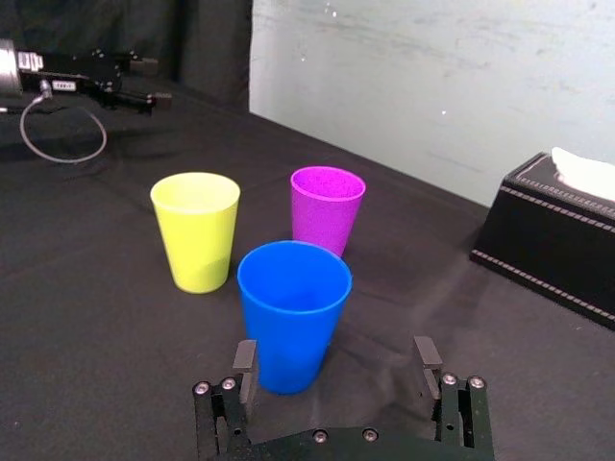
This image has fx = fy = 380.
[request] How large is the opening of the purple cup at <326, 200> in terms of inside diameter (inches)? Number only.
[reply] 2.5
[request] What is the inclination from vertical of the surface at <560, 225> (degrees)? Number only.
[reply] 1
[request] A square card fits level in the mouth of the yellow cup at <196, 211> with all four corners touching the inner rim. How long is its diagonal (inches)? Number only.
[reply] 2.3
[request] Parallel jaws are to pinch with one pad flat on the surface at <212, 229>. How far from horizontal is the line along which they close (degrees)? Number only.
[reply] 10
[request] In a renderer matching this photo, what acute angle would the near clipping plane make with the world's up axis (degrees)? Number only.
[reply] 32
